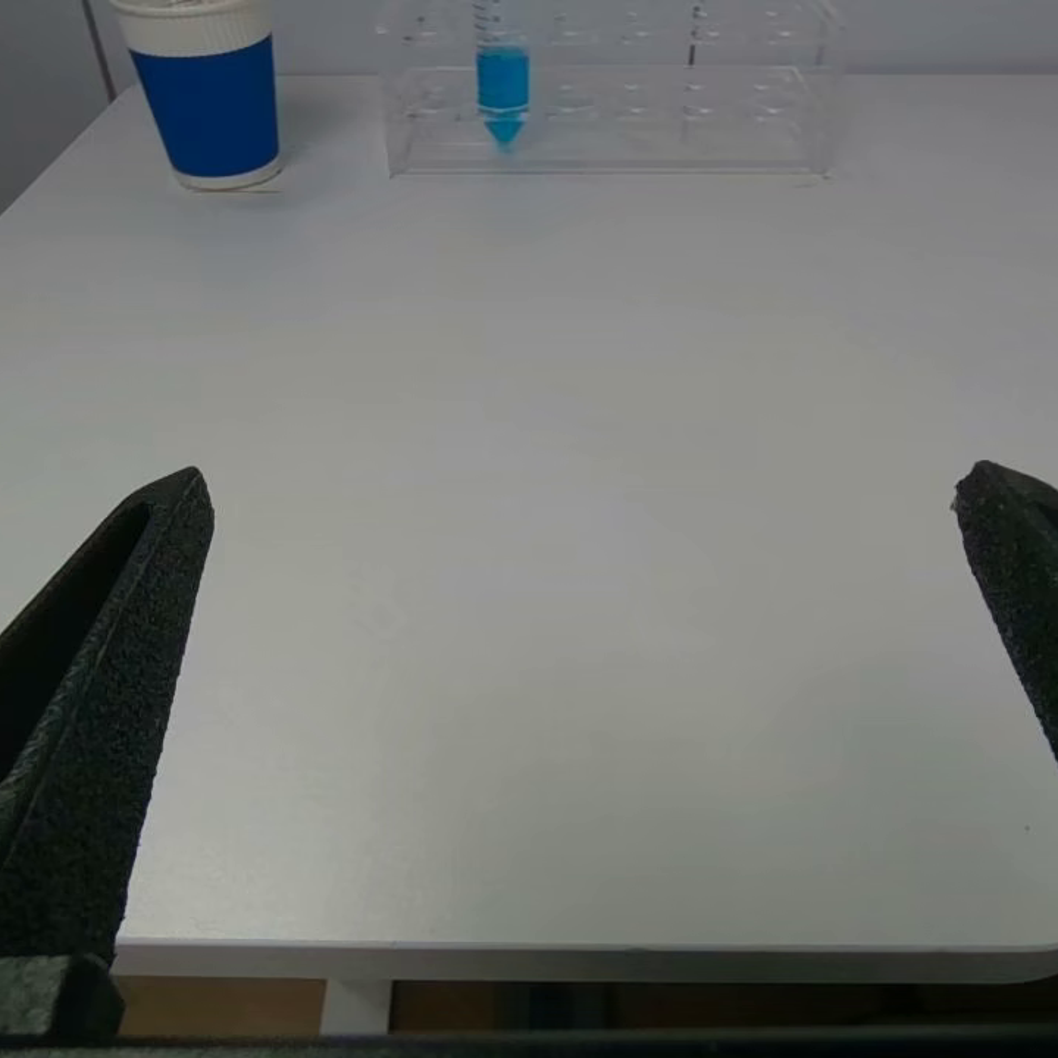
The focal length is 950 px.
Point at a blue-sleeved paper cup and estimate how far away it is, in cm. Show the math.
Pixel: (194, 108)
Edge pixels: (147, 96), (273, 87)
Size in the image = sqrt((273 - 147)**2 + (96 - 87)**2) = 126 px
Real size ~ 6.2 cm
Distance from the camera = focal length * real size / size in the image = 950 * 6.2 / 126 = 46.7 cm
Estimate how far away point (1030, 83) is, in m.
0.624
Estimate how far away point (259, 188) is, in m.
0.508
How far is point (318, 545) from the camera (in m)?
0.304
